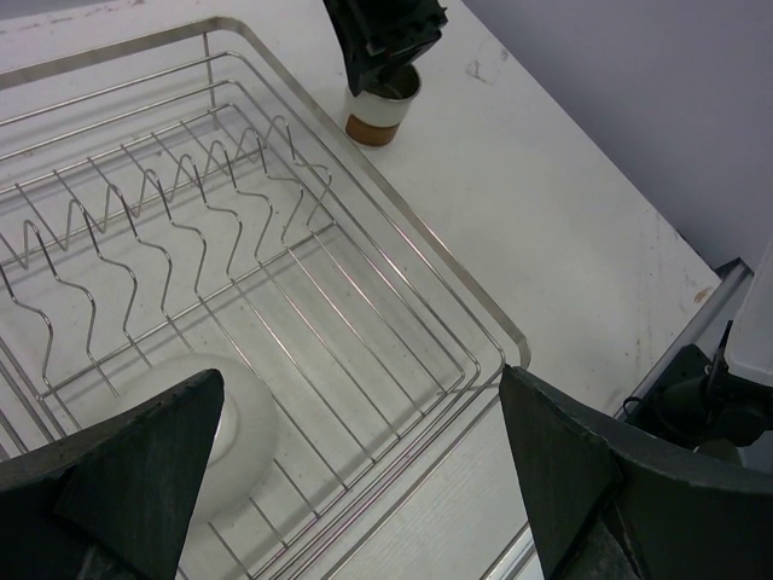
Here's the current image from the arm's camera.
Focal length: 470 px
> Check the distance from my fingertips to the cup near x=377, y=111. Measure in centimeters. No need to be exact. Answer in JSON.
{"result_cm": 40}
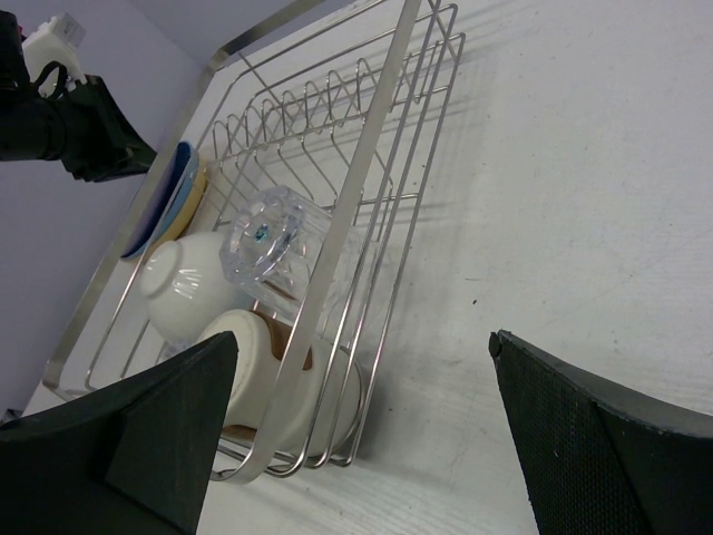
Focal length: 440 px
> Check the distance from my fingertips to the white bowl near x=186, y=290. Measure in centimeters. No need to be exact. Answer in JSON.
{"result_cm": 26}
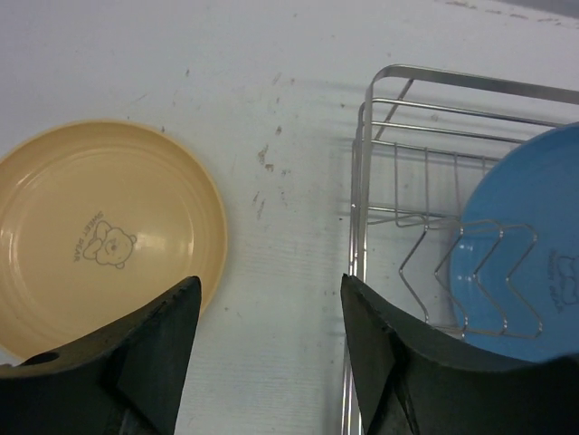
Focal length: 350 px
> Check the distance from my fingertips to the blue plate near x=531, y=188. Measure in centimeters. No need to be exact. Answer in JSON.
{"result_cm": 23}
